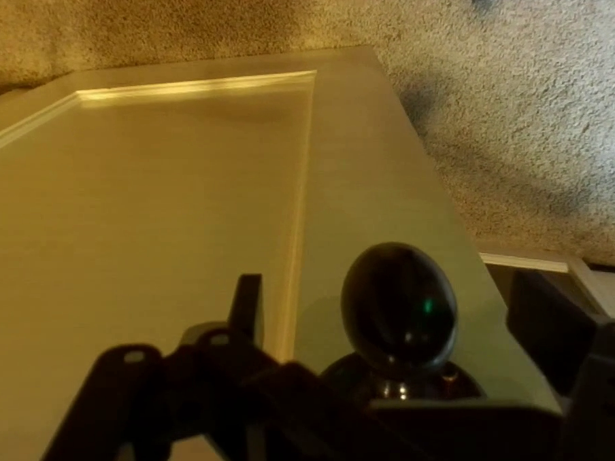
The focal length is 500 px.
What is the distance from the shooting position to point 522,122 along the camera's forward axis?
1.061 m

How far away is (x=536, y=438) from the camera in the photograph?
8.8 cm

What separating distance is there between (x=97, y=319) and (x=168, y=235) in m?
0.097

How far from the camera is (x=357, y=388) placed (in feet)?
0.563

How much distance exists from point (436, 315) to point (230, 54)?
0.989 m

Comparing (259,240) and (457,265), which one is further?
(259,240)

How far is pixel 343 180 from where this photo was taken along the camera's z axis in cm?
37.7

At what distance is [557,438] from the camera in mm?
79

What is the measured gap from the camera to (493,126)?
1069 mm

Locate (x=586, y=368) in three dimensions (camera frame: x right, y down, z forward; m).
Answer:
(0.053, 0.027, 0.097)

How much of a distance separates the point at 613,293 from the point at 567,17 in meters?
0.592

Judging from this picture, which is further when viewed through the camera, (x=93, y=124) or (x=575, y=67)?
(x=575, y=67)

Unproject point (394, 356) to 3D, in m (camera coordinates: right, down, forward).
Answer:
(0.026, 0.038, 0.151)

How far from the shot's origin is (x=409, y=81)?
1.038m

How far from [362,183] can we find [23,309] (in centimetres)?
23.8

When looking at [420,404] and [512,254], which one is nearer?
[420,404]

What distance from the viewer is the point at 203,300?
28.4 centimetres

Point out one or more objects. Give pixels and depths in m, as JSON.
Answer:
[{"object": "round black knob", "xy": [398, 304], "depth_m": 0.149}]
